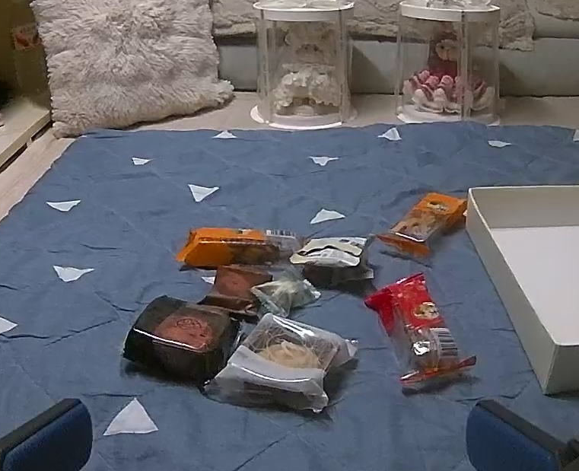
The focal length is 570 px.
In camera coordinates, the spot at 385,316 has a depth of 20 inches.
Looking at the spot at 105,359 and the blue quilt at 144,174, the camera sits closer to the spot at 105,359.
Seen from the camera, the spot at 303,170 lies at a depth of 31 inches.
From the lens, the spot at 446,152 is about 32 inches away.
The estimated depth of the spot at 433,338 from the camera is 17 inches.
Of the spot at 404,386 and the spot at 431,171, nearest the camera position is the spot at 404,386.
